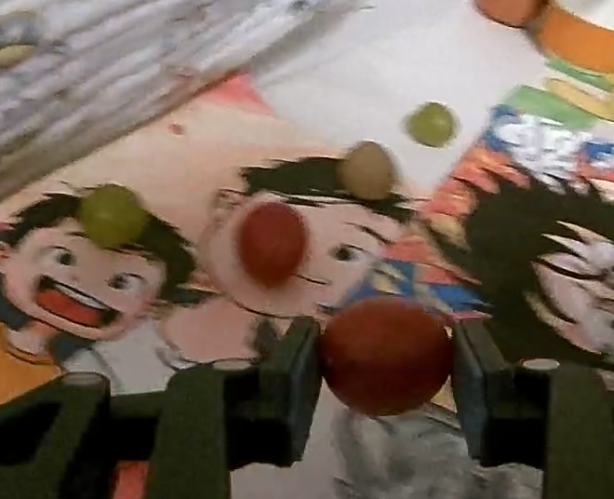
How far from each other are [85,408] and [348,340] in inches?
2.70

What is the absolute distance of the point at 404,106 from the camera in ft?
1.392

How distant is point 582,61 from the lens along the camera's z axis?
53.5cm

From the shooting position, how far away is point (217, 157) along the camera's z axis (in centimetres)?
33.4

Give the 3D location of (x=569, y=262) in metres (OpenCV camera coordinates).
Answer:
(0.130, 0.009, 0.327)

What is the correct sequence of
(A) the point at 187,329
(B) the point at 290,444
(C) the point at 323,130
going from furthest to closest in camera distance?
(C) the point at 323,130
(A) the point at 187,329
(B) the point at 290,444

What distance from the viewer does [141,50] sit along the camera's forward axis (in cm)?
26.8

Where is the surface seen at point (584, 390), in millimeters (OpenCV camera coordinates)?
(39, 21, 92)

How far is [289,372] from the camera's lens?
0.115 meters

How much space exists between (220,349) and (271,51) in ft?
0.736

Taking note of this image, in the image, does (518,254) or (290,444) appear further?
(518,254)

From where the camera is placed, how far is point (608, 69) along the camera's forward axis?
537mm

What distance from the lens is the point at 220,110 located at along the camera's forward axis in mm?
354

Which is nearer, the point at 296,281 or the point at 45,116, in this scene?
the point at 45,116

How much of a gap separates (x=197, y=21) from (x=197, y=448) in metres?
0.243

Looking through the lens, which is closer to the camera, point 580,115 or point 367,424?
point 367,424

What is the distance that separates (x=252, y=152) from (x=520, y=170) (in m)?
0.158

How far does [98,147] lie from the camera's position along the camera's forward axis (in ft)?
0.986

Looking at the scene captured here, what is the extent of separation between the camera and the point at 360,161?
328mm

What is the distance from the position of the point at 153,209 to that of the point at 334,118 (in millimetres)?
140

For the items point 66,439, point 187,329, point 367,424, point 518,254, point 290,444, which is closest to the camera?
point 66,439

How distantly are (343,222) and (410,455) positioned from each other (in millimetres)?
131

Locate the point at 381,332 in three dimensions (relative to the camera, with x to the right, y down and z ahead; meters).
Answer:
(0.016, 0.018, 0.145)
